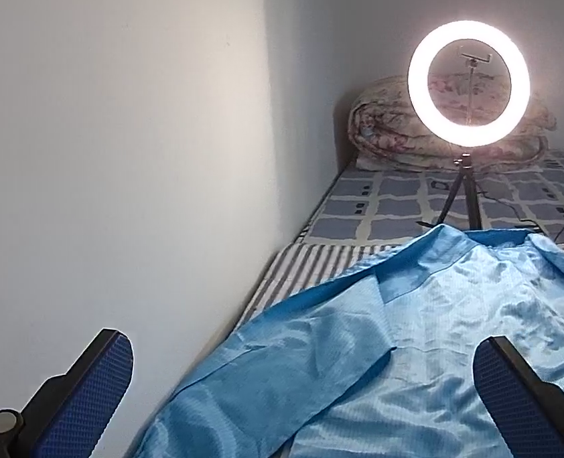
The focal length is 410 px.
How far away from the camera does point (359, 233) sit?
3.345ft

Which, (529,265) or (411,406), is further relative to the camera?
(529,265)

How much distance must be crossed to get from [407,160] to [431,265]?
30.17 inches

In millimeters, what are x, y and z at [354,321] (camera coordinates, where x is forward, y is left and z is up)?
(628, -112, -144)

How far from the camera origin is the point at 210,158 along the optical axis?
636mm

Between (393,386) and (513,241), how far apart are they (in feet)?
1.621

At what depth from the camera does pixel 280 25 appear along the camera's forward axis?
919mm

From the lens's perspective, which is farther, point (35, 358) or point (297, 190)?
point (297, 190)

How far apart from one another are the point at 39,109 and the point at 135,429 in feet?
1.278

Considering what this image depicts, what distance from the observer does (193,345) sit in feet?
1.975

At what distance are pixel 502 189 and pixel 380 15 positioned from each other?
966 mm

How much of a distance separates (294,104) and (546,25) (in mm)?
1337

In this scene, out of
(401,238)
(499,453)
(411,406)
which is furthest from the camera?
(401,238)

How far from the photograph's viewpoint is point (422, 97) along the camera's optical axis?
2.690 ft

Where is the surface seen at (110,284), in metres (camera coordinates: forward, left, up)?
(0.430, 0.191, -0.062)

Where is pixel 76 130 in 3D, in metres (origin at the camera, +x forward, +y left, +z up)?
(0.371, 0.207, 0.097)

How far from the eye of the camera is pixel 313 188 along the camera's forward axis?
1221mm

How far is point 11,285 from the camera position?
0.302 meters

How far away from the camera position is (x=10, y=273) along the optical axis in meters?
0.301

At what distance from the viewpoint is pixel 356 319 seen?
628 millimetres

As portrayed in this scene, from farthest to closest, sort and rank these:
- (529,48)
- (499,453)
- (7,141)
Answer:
(529,48) > (499,453) > (7,141)

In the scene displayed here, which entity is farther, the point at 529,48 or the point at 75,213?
the point at 529,48

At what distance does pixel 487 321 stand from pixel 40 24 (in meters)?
0.713
